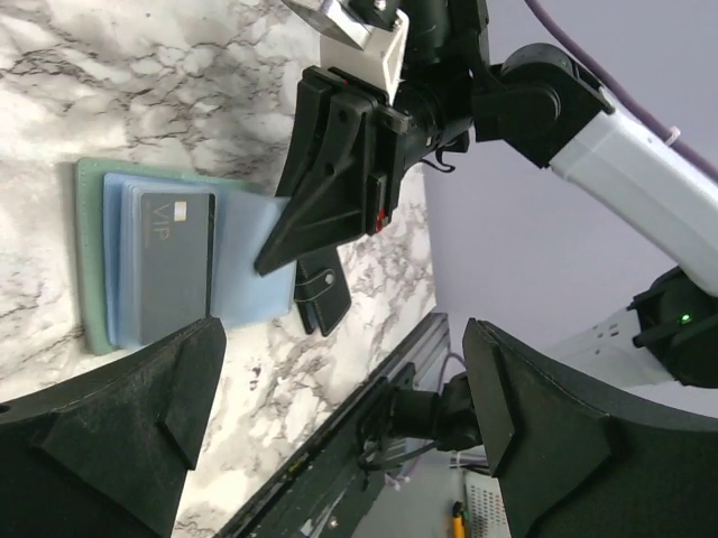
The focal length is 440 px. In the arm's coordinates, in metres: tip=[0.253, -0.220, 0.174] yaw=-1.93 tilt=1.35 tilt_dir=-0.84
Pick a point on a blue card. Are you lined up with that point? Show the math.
Blue card: at (251, 269)
Spot straight below the gripper: (58, 335)
Gap right in the image ≈ 0.092 m
Gap up in the image ≈ 0.044 m
Image right, in the arm's axes = (cos(yaw), sin(yaw)) = (cos(-1.93), sin(-1.93)) = (-0.352, -0.936)
Image up, in the arm's axes = (-sin(yaw), cos(yaw)) = (0.936, -0.352)
Move = gap right × image right + gap up × image up = 0.092 × (-0.352, -0.936) + 0.044 × (0.936, -0.352) = (0.009, -0.102) m
Goal = tip + move = (0.253, -0.220) + (0.009, -0.102) = (0.262, -0.322) m
Length of the move = √(0.009² + (-0.102)²) = 0.102 m
Lined up (within 0.02 m)? 0.102 ≥ 0.02, so no
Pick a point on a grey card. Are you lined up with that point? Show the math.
Grey card: at (174, 269)
Spot straight below the gripper: (58, 335)
Gap right in the image ≈ 0.050 m
Gap up in the image ≈ 0.039 m
Image right, in the arm's axes = (cos(yaw), sin(yaw)) = (cos(-1.93), sin(-1.93)) = (-0.352, -0.936)
Image up, in the arm's axes = (-sin(yaw), cos(yaw)) = (0.936, -0.352)
Move = gap right × image right + gap up × image up = 0.050 × (-0.352, -0.936) + 0.039 × (0.936, -0.352) = (0.019, -0.061) m
Goal = tip + move = (0.253, -0.220) + (0.019, -0.061) = (0.272, -0.281) m
Length of the move = √(0.019² + (-0.061)²) = 0.064 m
Lined up (within 0.02 m)? 0.064 ≥ 0.02, so no
